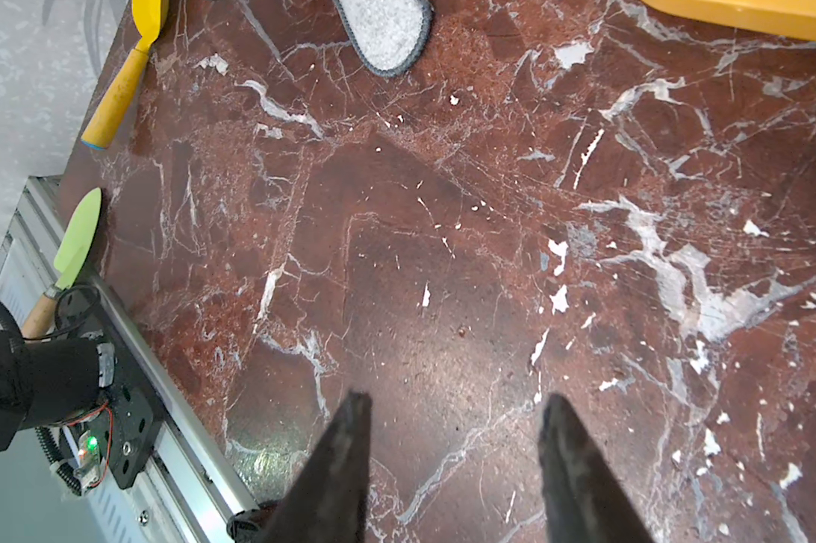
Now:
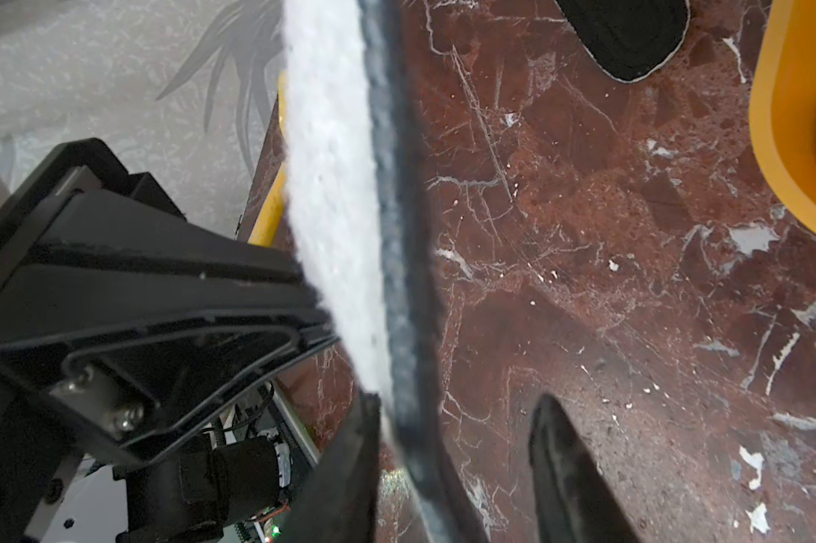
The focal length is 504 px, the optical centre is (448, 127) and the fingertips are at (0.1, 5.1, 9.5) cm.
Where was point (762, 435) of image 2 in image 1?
[568, 225]
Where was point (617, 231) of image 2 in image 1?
[460, 68]
